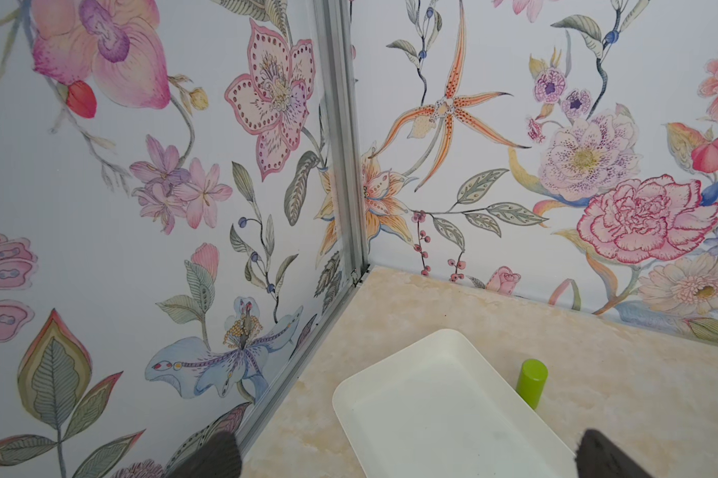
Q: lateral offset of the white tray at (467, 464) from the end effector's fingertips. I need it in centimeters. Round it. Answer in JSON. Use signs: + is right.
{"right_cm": 6}
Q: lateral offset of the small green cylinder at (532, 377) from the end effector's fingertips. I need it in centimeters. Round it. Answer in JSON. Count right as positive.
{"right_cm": 14}
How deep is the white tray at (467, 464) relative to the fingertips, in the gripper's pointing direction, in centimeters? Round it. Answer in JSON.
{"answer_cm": 18}
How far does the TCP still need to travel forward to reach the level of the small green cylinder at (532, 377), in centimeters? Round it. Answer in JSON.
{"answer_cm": 23}
